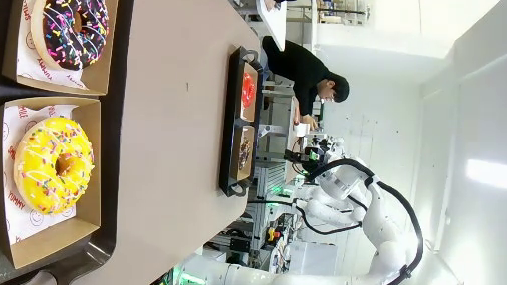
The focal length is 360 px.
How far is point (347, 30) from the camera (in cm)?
416.0
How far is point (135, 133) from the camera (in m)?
0.51
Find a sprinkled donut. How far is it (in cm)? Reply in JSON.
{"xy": [71, 11], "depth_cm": 28.4}
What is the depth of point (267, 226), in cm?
277.0
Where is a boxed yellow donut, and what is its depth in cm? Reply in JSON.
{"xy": [40, 220], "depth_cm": 34.0}
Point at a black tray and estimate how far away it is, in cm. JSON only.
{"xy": [230, 185], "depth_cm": 92.5}
